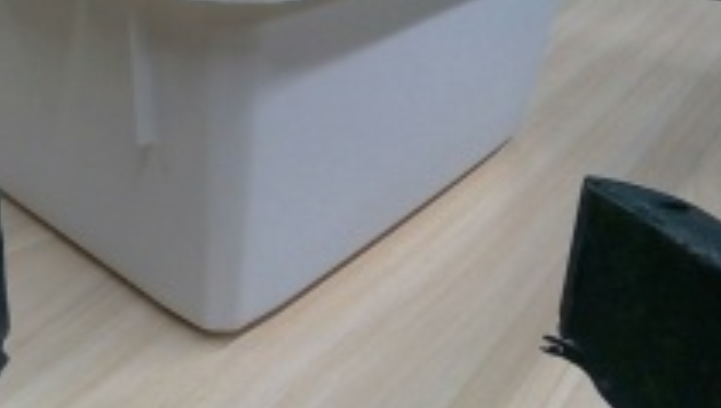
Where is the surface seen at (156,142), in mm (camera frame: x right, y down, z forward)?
(-60, -18, 213)

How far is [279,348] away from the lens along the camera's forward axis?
24.5 centimetres

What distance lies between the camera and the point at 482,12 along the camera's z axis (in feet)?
0.941

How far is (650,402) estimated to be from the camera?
9.1 centimetres

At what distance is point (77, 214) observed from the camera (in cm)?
25.7

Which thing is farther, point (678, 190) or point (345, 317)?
point (678, 190)

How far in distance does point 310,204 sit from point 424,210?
0.305ft

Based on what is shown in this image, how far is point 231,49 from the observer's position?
18.7cm

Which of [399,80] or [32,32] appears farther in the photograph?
[399,80]

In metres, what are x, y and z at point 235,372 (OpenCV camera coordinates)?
(-0.040, 0.053, 0.233)

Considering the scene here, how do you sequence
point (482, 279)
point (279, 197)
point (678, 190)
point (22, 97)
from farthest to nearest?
point (678, 190) > point (482, 279) > point (22, 97) > point (279, 197)

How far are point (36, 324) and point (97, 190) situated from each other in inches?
1.95

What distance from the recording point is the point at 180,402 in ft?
0.720

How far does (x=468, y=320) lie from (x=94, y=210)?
135 mm

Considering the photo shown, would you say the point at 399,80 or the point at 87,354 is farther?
the point at 399,80

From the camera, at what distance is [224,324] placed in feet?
0.788

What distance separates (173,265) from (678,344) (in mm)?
175

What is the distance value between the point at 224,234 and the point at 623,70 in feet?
1.119

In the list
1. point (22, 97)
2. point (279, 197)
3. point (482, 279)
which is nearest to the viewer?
point (279, 197)

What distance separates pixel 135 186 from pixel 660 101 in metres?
0.329

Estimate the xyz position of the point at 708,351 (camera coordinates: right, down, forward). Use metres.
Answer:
(0.034, 0.015, 0.083)

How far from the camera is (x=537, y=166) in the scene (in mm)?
370

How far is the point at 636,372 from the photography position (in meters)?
0.093
